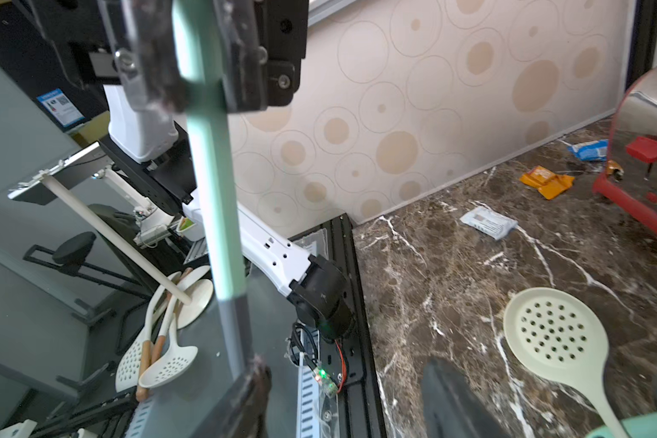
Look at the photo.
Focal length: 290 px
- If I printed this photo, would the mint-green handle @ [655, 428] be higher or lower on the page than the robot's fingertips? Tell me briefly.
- In the photo, the mint-green handle @ [655, 428] appears lower than the robot's fingertips.
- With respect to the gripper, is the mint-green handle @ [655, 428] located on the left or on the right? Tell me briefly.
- With respect to the fingers, the mint-green handle @ [655, 428] is located on the right.
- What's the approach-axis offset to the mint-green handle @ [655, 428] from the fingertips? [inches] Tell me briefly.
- The approach-axis offset between the TCP and the mint-green handle @ [655, 428] is 3.9 inches.
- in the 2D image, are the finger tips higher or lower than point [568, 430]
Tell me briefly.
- In the 2D image, the finger tips appear higher than point [568, 430].
